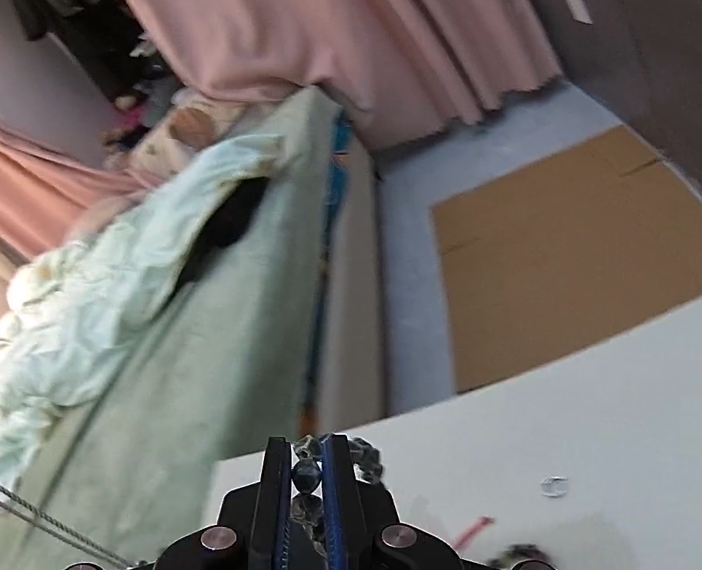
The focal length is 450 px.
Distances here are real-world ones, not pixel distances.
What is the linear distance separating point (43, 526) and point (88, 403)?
23.7cm

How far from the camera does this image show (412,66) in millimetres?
1396

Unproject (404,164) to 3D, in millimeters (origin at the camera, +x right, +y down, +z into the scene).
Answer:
(206, -452, 1636)

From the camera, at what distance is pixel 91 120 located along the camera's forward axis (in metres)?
2.033

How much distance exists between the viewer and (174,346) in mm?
611

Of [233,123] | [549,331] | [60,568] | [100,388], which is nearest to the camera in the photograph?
[60,568]

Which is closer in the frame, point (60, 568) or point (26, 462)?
point (60, 568)

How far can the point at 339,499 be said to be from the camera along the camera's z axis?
8.7 centimetres

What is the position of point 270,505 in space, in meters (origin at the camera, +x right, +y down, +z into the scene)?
(-0.016, 0.045, 0.083)

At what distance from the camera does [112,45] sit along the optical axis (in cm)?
169.5

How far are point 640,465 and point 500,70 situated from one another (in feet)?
4.885

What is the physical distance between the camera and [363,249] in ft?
3.419

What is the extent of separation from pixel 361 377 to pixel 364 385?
0.015m

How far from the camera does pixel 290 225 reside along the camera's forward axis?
0.762 m

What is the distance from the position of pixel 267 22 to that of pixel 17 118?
1.322 metres

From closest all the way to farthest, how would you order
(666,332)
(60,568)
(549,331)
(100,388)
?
(666,332), (60,568), (100,388), (549,331)

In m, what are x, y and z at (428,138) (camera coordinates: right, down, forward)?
(0.315, -0.582, 1.699)

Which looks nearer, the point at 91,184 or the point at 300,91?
the point at 300,91

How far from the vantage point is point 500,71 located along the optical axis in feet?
4.493

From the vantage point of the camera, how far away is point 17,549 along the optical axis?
1.517 feet

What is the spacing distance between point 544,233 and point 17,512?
1245 millimetres

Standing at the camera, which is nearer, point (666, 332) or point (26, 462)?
point (666, 332)

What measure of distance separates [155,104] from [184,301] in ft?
5.929
